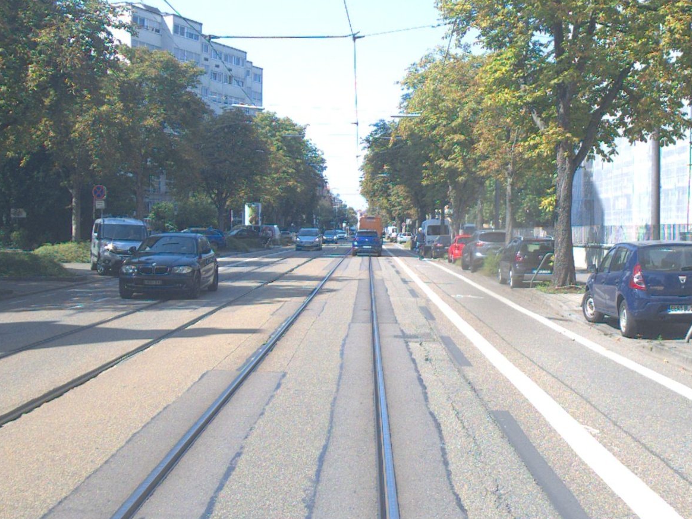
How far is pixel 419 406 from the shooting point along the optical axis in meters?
8.80

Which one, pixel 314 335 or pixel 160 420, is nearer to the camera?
pixel 160 420

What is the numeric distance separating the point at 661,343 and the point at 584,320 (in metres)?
5.12

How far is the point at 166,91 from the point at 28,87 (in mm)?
24808

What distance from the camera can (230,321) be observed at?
16.6 m

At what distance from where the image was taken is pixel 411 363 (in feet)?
38.3

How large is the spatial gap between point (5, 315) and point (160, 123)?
3150 centimetres

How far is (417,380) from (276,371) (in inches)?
66.0

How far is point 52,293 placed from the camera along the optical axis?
2534 cm

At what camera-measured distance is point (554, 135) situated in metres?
24.6

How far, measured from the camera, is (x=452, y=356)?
12337 millimetres

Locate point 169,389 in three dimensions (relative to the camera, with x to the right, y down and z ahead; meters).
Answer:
(-1.72, 1.21, 9.53)

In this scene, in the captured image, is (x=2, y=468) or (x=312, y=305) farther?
(x=312, y=305)

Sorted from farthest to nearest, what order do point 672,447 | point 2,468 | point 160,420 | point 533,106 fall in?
point 533,106
point 160,420
point 672,447
point 2,468

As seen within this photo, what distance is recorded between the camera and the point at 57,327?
15907 millimetres

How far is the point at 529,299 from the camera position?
79.8 ft

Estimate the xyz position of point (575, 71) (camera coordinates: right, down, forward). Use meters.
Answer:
(5.67, -4.43, 23.39)

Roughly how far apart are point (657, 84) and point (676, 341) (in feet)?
26.8

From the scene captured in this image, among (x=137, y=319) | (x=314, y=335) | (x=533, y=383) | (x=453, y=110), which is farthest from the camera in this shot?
(x=453, y=110)

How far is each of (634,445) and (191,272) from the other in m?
15.6

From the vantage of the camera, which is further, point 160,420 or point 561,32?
point 561,32

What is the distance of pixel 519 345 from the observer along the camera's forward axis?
14.1 metres

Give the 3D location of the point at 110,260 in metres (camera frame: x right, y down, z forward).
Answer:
(-7.73, 0.00, 31.91)
